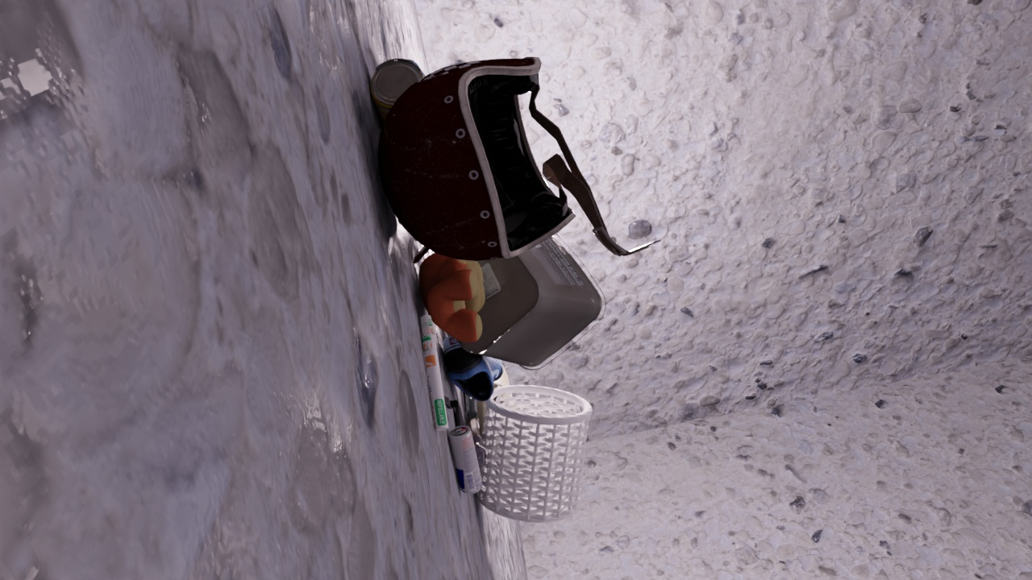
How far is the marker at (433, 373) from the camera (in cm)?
91.4
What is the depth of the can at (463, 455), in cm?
103.5
